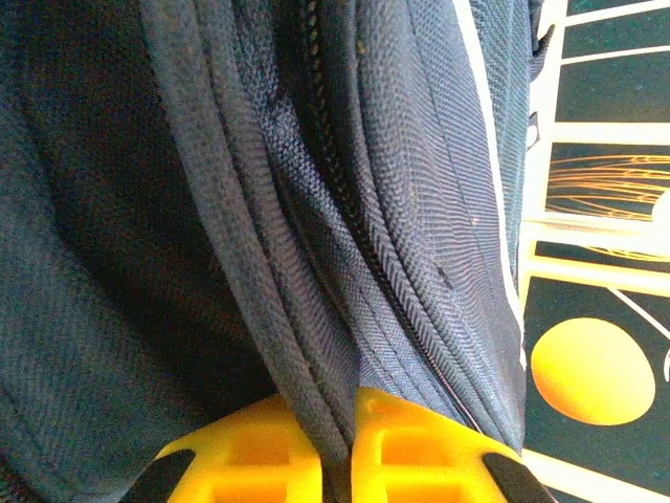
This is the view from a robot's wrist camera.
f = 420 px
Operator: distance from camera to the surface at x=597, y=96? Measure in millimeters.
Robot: 526
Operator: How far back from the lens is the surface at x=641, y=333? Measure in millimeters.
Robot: 695
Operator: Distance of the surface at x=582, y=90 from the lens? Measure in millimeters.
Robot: 525
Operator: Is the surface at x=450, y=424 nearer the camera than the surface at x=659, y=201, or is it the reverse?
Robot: surface at x=450, y=424
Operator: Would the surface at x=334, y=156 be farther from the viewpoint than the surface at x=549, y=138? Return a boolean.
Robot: False
